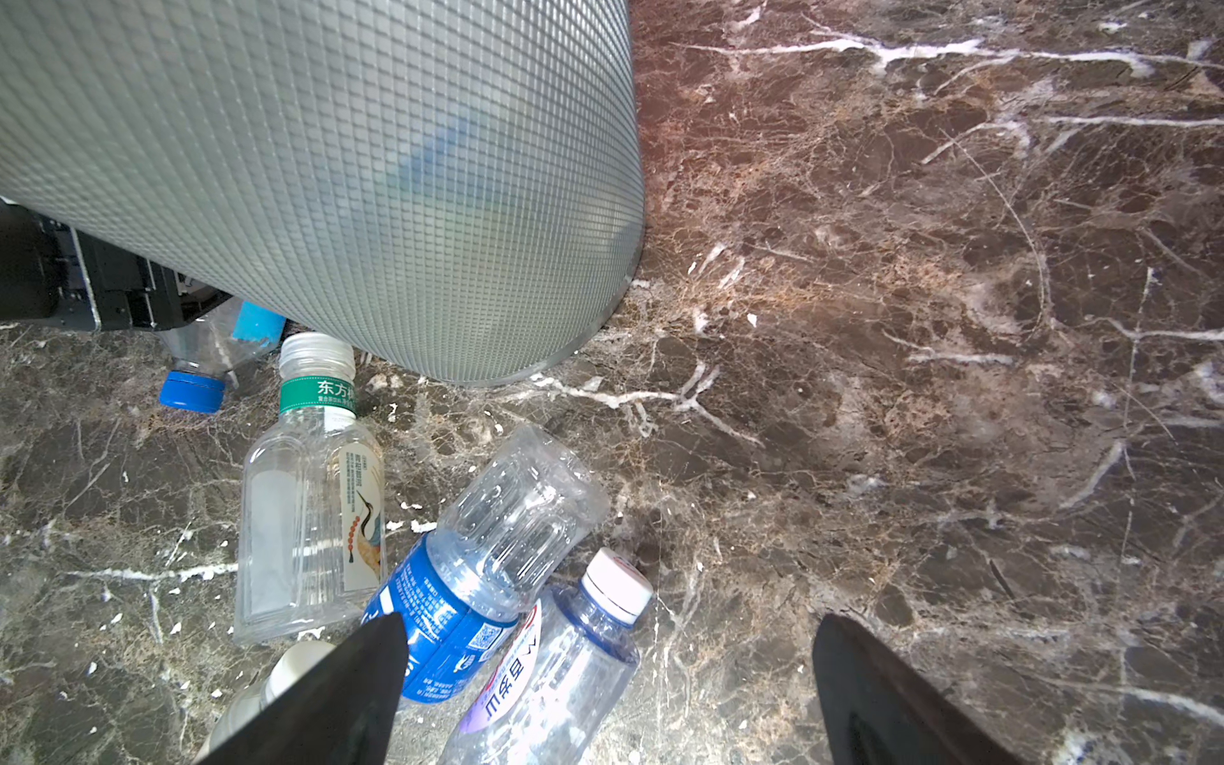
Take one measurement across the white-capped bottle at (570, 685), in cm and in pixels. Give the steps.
Actual span ≈ 5.0 cm
Edge pixels: (510, 647), (610, 711)
Apparent span = √((610 − 510)² + (711 − 647)²) = 119 px
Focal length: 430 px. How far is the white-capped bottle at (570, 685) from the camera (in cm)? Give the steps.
Distance = focal length × actual span / apparent span = 430 × 5.0 / 119 = 18.1 cm
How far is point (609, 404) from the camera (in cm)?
26.3
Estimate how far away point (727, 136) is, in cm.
29.2
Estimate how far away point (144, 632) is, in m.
0.293
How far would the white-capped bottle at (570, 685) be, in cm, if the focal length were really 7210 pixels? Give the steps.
Distance = focal length × actual span / apparent span = 7210 × 5.0 / 119 = 302.9 cm
